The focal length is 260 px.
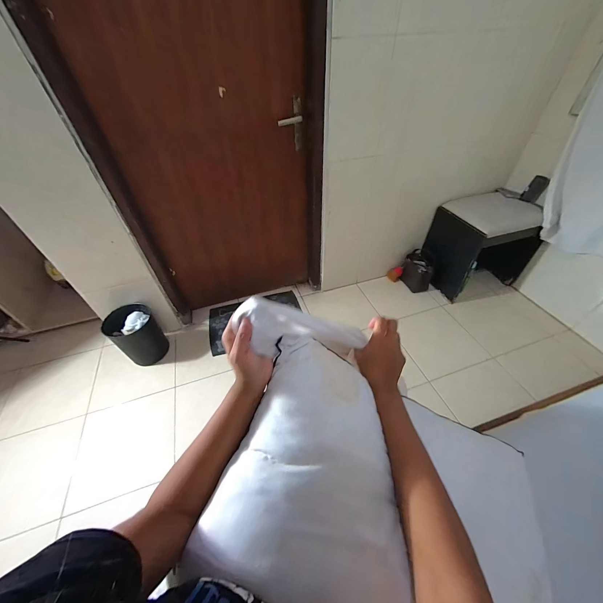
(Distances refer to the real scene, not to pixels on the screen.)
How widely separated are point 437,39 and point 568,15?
1.792ft

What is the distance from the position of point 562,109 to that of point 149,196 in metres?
2.032

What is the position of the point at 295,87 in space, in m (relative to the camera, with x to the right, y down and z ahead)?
(-0.025, -0.905, 1.094)

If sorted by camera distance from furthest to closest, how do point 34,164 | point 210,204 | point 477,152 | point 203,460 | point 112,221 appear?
1. point 477,152
2. point 210,204
3. point 112,221
4. point 34,164
5. point 203,460

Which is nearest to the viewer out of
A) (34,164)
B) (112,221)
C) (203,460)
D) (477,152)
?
(203,460)

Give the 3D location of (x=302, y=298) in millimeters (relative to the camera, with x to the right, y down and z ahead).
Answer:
(9, -23, 1745)

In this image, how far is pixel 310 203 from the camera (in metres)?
1.371

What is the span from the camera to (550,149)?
4.464ft

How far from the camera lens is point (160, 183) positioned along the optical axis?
1152mm

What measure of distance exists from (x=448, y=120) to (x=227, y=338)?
1635 mm

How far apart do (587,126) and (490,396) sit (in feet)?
4.561

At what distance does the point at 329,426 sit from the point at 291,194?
50.32 inches

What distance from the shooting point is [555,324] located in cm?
146.6

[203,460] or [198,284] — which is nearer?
[203,460]

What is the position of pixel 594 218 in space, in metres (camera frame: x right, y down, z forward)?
(1.497, -0.422, 1.320)

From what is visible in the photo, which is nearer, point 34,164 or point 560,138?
point 34,164

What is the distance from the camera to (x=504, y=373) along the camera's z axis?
132.7 cm

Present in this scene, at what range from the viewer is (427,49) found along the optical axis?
1.106 meters

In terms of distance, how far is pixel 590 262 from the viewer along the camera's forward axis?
138.0cm

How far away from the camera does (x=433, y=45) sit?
110.1 centimetres

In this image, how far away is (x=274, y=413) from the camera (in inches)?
13.45

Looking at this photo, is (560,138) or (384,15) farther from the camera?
(560,138)

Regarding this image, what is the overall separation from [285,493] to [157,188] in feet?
4.231
